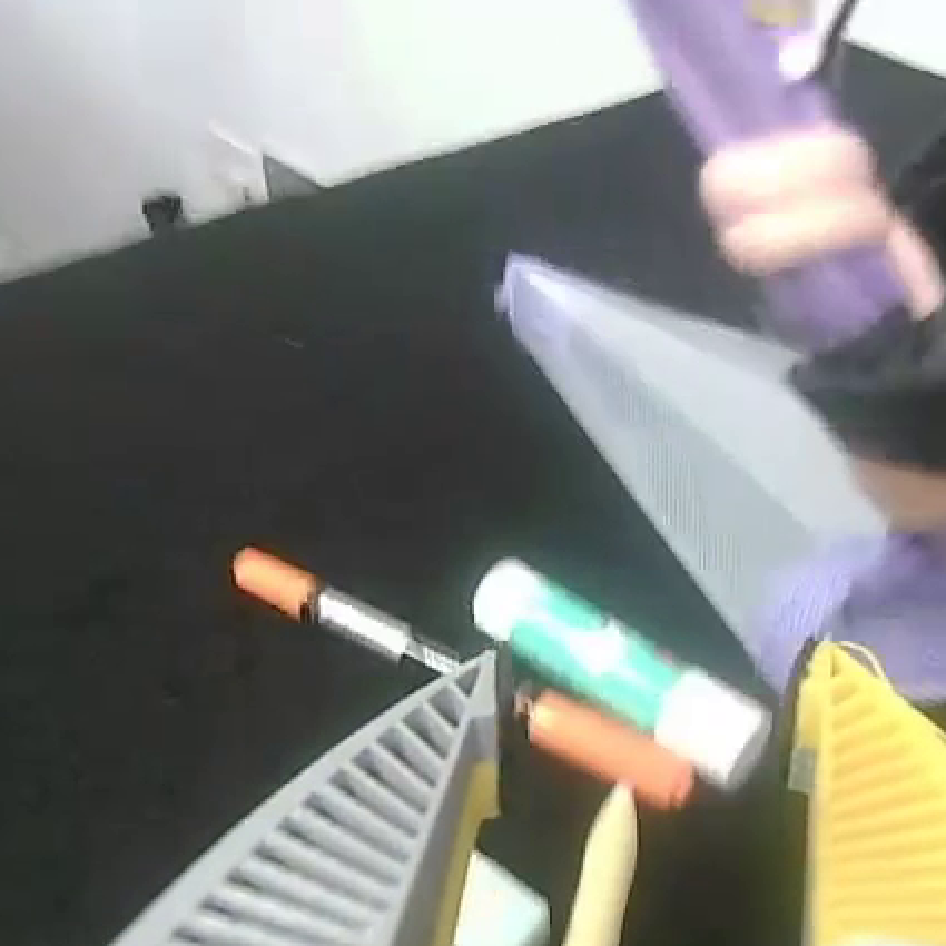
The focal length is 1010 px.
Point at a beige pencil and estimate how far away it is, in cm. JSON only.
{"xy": [586, 935], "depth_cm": 21.2}
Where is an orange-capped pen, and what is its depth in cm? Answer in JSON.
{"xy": [350, 622], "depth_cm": 28.0}
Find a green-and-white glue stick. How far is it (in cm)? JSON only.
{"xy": [613, 668], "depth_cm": 25.7}
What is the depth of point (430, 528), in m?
0.319
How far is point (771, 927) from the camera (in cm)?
22.2
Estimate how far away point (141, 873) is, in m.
0.228
